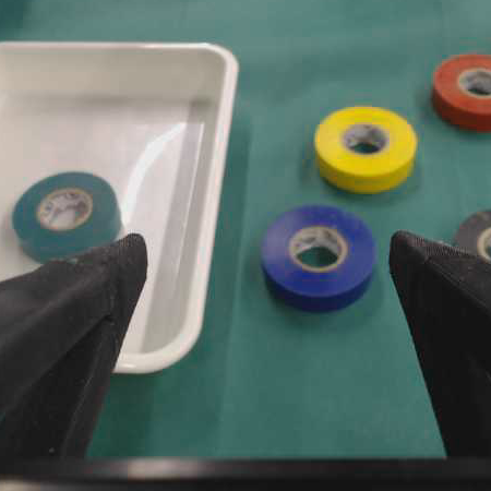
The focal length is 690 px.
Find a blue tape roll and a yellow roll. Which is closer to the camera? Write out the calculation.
Blue tape roll: pixel (309, 288), depth ≈ 43.2 cm
Yellow roll: pixel (366, 144), depth ≈ 53.4 cm
Depths: 43.2 < 53.4
Closer: blue tape roll
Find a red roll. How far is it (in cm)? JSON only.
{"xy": [479, 90], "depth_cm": 56.0}
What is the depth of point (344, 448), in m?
0.384
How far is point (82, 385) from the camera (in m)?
0.132
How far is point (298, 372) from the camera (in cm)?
41.5
